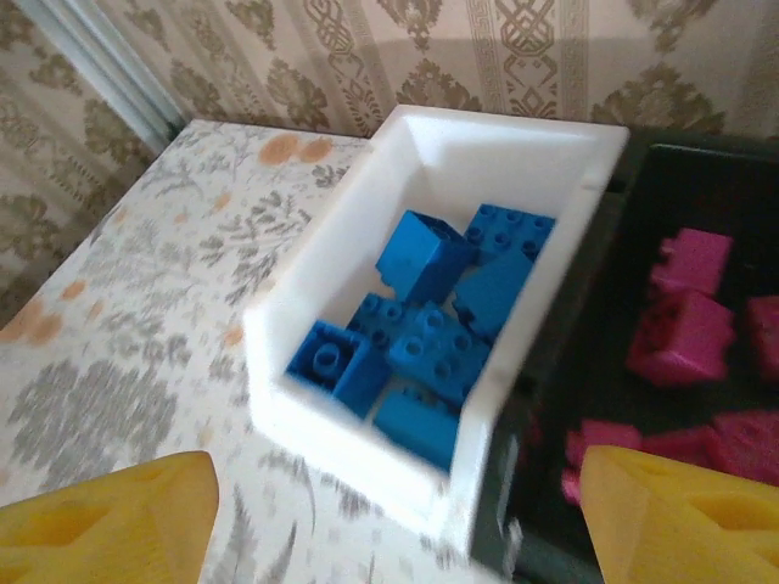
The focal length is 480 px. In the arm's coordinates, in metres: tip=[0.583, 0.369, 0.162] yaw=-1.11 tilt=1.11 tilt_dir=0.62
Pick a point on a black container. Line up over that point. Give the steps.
Black container: pixel (715, 185)
Where the gripper would land: (483, 548)
Gap right in the image: about 0.114 m
Gap up in the image: about 0.119 m
Image right, in the arm's axes = (cos(yaw), sin(yaw)) = (cos(-1.11), sin(-1.11)) = (0.445, -0.896)
Image up, in the arm's axes = (-sin(yaw), cos(yaw)) = (0.896, 0.445)
Move = gap right * image right + gap up * image up = 0.114 * (0.445, -0.896) + 0.119 * (0.896, 0.445) = (0.157, -0.049) m
Target = tip + move = (0.583, 0.369) + (0.157, -0.049) = (0.740, 0.320) m
Distance to move = sqrt(0.157^2 + (-0.049)^2) = 0.164 m
Lined up already (within 0.02 m)? 0.164 >= 0.02, so no
